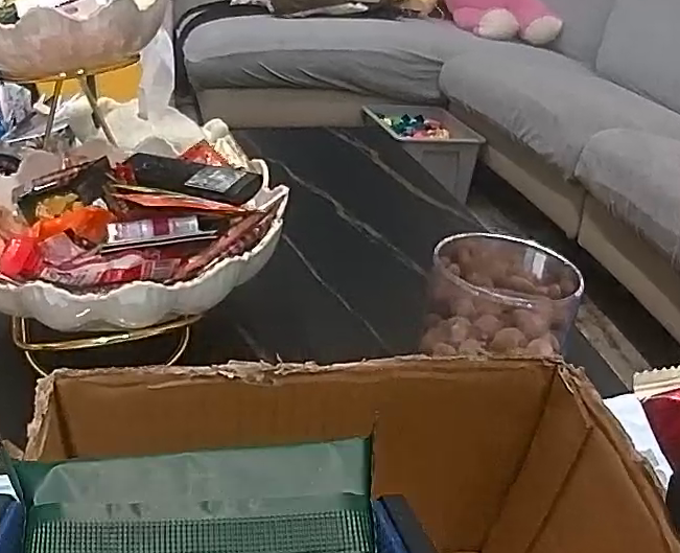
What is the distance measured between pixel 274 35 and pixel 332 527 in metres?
1.878

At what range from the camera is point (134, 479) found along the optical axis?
0.353ft

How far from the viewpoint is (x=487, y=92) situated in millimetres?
1638

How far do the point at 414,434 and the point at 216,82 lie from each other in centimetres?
168.3

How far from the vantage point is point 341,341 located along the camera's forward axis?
54.5cm

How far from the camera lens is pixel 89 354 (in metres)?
0.489

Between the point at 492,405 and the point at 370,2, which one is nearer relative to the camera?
the point at 492,405

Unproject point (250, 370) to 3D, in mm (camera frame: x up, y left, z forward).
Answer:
(-38, 36, 257)

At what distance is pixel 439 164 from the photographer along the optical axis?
1735 mm

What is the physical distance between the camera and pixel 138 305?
0.394m

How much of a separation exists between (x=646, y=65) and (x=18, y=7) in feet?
6.003

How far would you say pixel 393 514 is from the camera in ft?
0.349

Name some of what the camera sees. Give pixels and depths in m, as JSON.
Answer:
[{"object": "big white snack bowl", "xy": [118, 285], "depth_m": 0.419}, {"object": "cardboard box", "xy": [536, 468], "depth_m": 0.302}]

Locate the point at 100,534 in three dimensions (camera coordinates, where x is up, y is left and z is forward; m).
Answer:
(-0.045, 0.040, 0.099)

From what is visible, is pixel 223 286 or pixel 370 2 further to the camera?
pixel 370 2

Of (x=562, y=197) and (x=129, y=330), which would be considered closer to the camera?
(x=129, y=330)

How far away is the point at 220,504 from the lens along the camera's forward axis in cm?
10.6

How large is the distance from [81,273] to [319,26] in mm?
1659
